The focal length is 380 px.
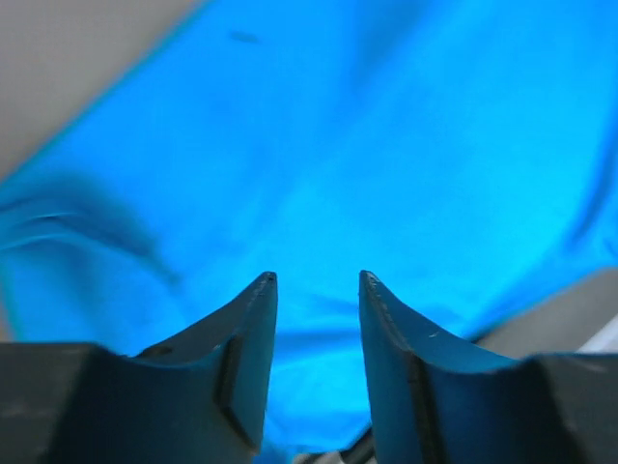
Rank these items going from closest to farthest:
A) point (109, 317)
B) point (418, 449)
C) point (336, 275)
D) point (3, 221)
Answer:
point (418, 449) < point (3, 221) < point (109, 317) < point (336, 275)

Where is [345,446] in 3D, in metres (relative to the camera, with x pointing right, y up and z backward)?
(0.028, -0.193, -0.339)

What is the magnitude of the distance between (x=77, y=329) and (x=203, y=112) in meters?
0.147

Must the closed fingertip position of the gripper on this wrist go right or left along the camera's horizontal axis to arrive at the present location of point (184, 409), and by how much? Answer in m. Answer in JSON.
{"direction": "left", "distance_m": 0.020}

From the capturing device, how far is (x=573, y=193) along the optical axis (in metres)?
0.315

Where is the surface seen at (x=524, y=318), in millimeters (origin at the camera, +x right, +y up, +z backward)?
(201, -82, -357)

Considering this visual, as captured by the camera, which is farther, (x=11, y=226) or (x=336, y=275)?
(x=336, y=275)

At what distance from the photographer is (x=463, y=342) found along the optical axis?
0.263 feet

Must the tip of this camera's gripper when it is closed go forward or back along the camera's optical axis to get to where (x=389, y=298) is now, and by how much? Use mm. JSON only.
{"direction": "back", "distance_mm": 36}

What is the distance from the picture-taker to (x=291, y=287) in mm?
262

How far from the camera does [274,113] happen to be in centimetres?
21.3

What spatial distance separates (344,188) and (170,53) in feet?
0.408

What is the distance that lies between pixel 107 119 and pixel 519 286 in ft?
1.124

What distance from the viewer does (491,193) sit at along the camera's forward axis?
0.286 meters

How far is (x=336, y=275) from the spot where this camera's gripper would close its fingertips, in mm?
123

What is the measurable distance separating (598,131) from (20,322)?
422 millimetres

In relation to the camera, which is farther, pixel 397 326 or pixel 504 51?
pixel 504 51

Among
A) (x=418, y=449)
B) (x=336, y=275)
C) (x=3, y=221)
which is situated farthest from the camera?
(x=336, y=275)

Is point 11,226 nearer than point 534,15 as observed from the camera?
Yes

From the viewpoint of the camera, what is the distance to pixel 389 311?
0.100m

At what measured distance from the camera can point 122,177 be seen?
202 mm

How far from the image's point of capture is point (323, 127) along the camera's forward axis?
0.734ft

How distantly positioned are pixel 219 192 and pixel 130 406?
0.609 ft

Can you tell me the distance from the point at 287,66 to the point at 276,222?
0.092 meters

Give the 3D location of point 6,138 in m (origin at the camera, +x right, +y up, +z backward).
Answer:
(-0.150, 0.046, -0.182)

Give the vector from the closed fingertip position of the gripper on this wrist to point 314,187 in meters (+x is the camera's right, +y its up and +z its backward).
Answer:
(-0.001, 0.048, -0.089)

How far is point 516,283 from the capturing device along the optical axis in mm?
336
